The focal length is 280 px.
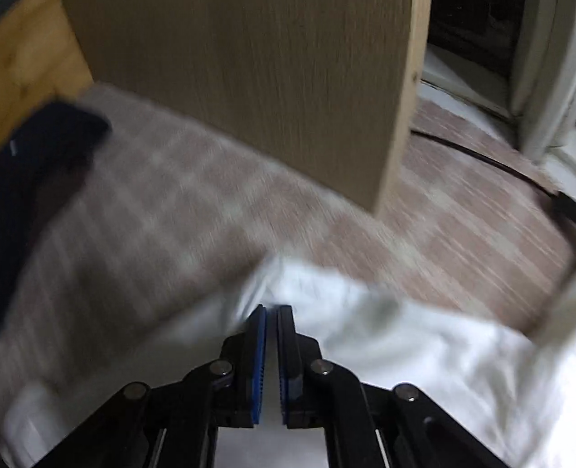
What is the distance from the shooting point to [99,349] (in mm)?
137

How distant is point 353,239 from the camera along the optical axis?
5.34 inches

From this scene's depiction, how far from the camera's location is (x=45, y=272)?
0.591 ft

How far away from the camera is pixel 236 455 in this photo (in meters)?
0.098

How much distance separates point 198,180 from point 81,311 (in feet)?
0.420

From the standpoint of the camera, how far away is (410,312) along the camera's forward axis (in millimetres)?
115

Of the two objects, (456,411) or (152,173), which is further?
(152,173)

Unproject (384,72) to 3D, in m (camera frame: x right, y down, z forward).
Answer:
(0.038, -0.062, 0.090)

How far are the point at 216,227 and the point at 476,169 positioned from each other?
0.158 meters

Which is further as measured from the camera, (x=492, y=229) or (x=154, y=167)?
(x=154, y=167)

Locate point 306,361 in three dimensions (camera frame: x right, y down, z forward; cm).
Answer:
(0.6, 4.0, 8.1)

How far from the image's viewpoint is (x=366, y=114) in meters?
0.110

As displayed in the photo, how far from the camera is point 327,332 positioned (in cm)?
12.1

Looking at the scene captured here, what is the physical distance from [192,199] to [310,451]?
0.514 ft

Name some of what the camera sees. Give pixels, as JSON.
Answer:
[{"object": "wooden board", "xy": [252, 56]}, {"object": "dark blue garment", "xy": [30, 191]}]

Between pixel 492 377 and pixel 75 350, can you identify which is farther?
pixel 75 350

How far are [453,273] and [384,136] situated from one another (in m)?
0.071

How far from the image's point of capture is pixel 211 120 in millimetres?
196
